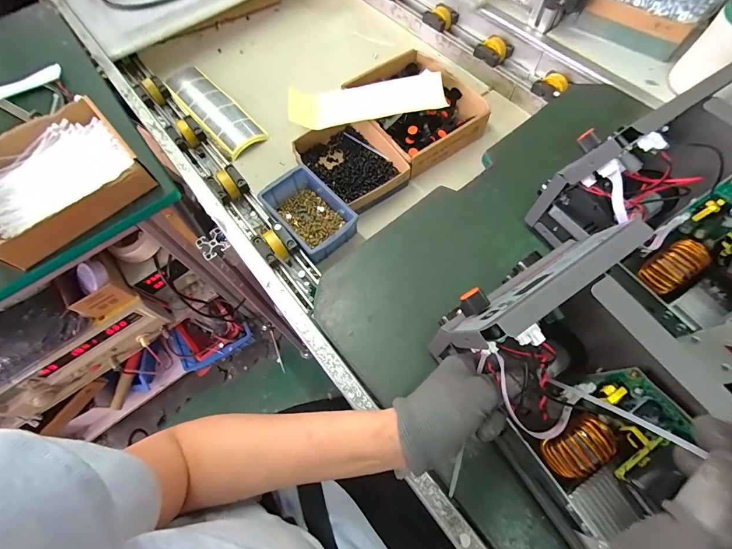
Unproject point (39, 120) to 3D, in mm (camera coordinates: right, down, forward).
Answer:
(-480, -226, 488)

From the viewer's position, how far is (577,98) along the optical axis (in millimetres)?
564

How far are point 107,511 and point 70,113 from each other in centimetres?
59.3

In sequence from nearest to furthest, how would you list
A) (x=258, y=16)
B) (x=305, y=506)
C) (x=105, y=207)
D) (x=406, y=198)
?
(x=305, y=506)
(x=105, y=207)
(x=406, y=198)
(x=258, y=16)

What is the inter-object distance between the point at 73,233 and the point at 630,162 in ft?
2.286

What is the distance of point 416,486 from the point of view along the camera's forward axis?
0.347 m

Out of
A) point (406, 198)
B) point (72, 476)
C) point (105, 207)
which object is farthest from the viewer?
point (406, 198)

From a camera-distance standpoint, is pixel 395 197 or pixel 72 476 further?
pixel 395 197

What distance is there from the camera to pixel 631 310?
0.749ft

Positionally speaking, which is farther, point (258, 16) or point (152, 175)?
point (258, 16)

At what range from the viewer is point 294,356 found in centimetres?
123.7

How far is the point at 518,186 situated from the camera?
1.616 feet

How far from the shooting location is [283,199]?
563 mm

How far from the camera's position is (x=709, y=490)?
155mm

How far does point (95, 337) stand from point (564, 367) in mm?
801

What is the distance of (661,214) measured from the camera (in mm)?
380

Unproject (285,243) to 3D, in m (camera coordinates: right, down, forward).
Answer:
(-0.115, -0.044, 0.489)

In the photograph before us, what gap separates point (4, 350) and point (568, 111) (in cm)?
103.3

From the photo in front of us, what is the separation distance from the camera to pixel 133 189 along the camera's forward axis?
1.575 feet

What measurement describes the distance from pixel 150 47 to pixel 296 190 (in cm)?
51.0

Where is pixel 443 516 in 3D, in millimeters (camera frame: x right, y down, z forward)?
(74, 232, 337)

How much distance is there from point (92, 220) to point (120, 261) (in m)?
0.221
